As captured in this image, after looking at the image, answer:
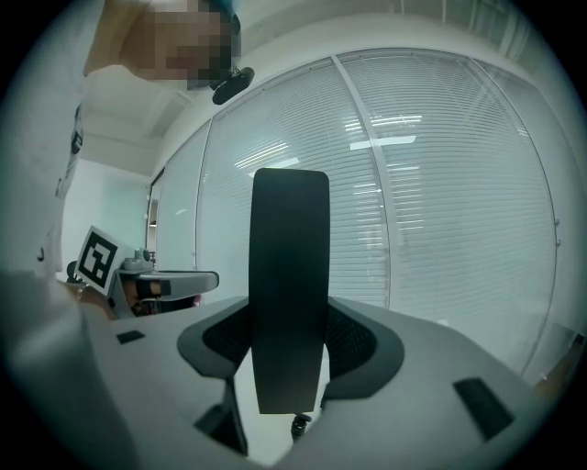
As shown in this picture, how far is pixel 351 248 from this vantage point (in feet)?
1.50

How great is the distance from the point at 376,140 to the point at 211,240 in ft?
3.15

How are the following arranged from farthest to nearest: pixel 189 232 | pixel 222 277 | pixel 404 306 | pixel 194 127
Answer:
1. pixel 194 127
2. pixel 189 232
3. pixel 222 277
4. pixel 404 306

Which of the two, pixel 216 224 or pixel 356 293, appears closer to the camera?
pixel 356 293

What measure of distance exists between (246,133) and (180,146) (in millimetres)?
1133

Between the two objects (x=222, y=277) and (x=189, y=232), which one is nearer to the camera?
(x=222, y=277)

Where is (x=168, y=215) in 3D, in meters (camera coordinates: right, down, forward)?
(-1.264, -0.176, 1.102)

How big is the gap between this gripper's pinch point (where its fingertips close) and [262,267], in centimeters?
4.4

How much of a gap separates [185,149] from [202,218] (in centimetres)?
96.3

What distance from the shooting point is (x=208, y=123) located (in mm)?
932

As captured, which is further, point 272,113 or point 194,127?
point 194,127

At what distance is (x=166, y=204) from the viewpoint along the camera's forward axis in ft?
3.80

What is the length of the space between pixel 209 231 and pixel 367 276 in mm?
856

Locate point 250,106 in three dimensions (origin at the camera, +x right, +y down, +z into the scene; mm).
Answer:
(-304, -878, 746)

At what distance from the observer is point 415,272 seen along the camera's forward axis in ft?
1.15

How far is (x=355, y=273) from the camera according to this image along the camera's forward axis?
0.45 m

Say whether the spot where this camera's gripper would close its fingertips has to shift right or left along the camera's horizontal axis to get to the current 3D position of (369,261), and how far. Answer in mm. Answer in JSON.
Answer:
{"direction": "right", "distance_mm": 258}

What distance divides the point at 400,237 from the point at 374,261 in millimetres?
114

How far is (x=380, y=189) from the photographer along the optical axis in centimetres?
42.2

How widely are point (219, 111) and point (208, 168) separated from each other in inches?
23.16

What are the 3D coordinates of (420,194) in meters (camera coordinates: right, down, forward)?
(0.418, -0.128, 0.357)

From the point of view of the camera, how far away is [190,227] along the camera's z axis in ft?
2.85

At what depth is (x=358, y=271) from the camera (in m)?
0.44

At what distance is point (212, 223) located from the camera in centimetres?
76.6

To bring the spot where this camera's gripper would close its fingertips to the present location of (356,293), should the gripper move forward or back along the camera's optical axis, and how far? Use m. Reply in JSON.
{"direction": "forward", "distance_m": 0.332}

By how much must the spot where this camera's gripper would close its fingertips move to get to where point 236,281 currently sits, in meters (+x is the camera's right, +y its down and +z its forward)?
(-0.293, 0.197, 0.555)

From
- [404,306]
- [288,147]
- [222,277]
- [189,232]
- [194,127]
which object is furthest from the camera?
[194,127]
